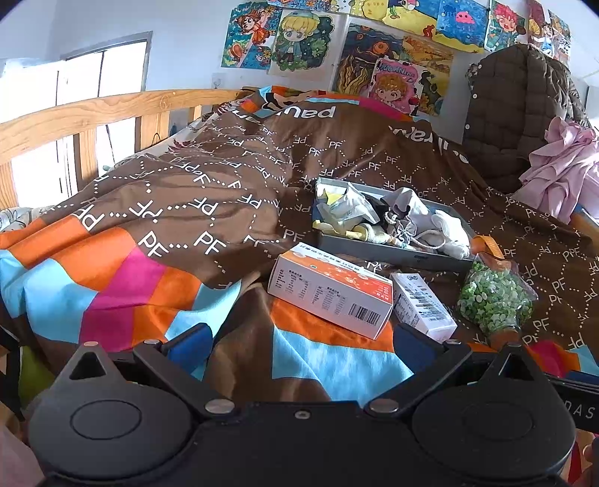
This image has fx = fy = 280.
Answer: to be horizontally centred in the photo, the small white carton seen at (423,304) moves left.
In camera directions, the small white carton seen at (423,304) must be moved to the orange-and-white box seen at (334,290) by 5 in to the left, 1 in up and 2 in back.
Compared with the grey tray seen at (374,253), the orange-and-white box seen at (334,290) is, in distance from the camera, closer.
